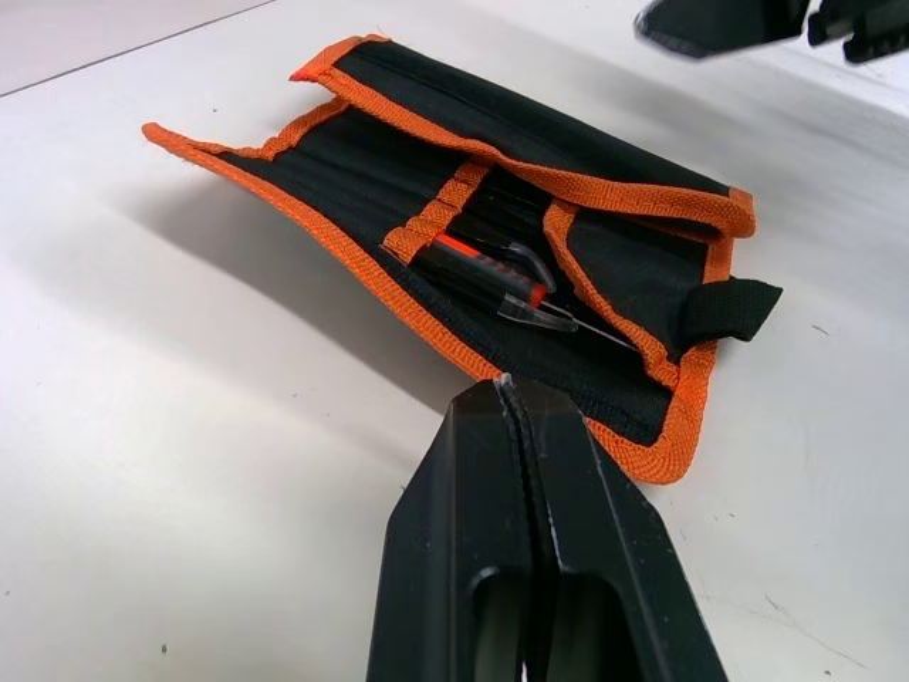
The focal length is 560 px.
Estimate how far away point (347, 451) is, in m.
0.139
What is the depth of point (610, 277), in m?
0.184
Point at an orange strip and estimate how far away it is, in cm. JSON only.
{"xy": [405, 240], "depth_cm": 17.0}
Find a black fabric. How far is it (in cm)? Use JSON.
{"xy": [469, 105], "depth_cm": 21.8}
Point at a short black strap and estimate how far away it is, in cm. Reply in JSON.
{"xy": [733, 306], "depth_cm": 17.1}
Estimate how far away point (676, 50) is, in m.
0.198
